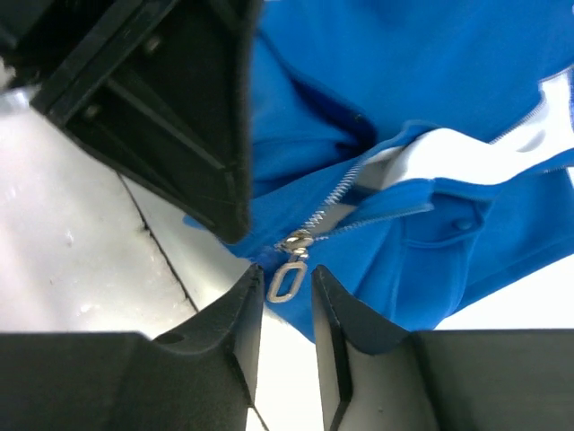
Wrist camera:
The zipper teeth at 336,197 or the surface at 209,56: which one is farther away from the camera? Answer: the zipper teeth at 336,197
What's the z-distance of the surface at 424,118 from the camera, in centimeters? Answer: 32.8cm
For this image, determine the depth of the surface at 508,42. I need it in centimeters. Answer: 32.7cm
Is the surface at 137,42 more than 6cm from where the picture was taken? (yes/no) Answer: yes
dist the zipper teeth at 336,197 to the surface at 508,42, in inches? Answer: 11.1in
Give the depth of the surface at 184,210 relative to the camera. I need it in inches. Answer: 5.7in
